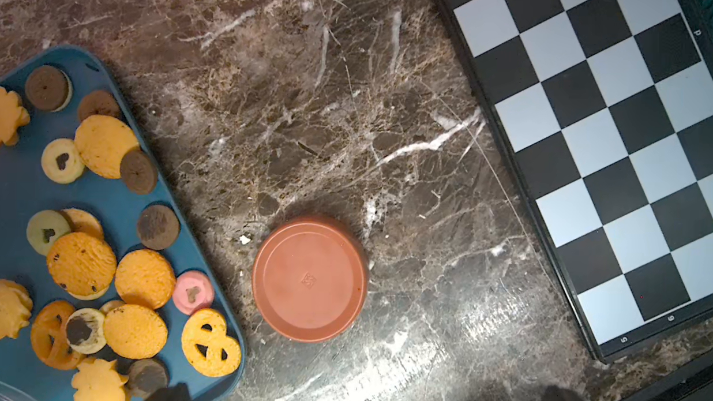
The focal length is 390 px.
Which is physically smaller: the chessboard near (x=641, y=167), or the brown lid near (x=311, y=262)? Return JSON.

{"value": "brown lid"}

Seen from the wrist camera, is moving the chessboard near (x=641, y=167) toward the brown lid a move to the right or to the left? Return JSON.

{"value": "left"}

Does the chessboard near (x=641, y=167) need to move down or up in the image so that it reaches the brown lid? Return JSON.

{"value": "down"}

